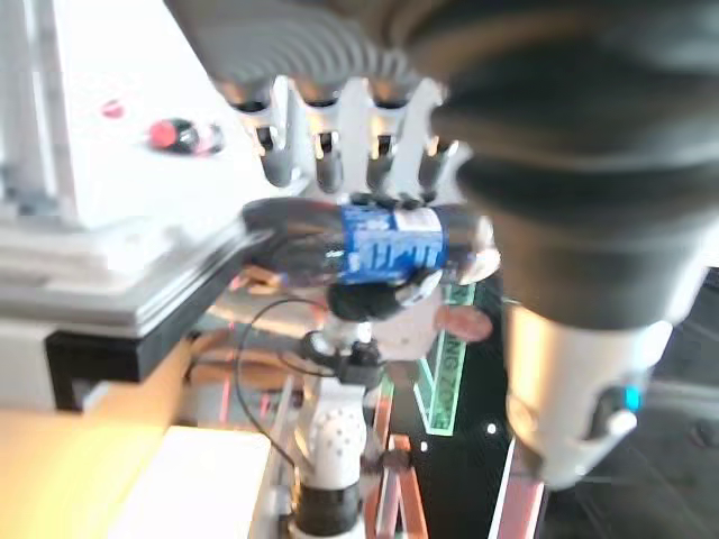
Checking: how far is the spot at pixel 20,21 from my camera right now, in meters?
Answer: 0.179 meters.
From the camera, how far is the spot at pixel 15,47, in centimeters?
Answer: 18.4 centimeters.
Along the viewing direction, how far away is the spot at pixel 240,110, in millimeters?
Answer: 114 millimeters.
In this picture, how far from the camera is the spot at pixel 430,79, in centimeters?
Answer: 6.7 centimeters.
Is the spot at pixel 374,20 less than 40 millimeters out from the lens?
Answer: No.
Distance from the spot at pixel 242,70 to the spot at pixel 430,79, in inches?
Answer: 1.9 inches.
